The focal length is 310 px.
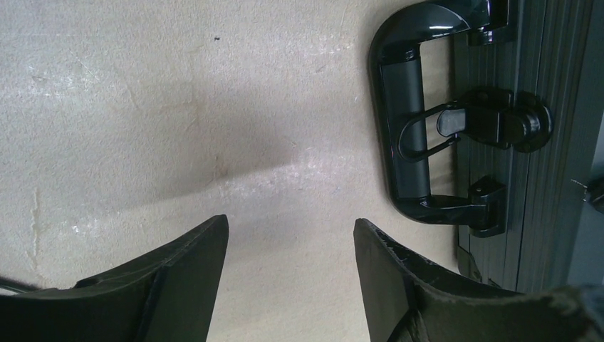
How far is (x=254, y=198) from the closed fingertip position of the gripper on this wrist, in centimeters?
4.4

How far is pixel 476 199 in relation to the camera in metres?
0.191

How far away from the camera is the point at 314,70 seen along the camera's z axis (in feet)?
0.558

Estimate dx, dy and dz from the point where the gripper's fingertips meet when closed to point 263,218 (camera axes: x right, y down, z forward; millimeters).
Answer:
(-19, 4, 43)

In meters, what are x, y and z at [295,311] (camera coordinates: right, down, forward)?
(-0.007, 0.104, 0.229)

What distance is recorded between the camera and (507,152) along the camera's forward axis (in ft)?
0.579

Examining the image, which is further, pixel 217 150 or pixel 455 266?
pixel 455 266

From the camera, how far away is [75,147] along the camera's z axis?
14.2 cm

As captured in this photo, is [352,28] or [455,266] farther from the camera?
[455,266]

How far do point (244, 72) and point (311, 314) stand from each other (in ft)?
0.601

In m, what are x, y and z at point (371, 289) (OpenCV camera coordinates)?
(0.024, 0.042, 0.111)

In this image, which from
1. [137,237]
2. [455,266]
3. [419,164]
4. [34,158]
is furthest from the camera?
[455,266]

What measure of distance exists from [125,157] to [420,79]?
16.0 cm

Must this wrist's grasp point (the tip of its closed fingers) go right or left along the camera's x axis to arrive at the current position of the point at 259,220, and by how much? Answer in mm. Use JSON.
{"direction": "left", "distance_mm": 21}

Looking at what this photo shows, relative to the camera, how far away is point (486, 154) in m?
0.191

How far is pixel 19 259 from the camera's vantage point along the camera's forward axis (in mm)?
150

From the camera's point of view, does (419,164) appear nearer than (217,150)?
No

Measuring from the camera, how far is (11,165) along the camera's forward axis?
13.5 centimetres

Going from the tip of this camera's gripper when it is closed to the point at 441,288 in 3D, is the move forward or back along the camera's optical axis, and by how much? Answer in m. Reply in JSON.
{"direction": "back", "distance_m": 0.081}

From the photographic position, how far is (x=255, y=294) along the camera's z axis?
0.210 m

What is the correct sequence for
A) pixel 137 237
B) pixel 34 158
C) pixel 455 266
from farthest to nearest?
pixel 455 266, pixel 137 237, pixel 34 158

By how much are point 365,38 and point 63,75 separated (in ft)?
0.490

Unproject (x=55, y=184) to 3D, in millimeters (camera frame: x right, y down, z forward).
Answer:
(-119, 6, 144)

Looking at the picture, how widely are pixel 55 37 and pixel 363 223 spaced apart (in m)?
0.150

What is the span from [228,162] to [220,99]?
0.035 m

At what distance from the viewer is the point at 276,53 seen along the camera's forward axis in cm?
16.0

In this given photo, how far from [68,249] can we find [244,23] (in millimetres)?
145
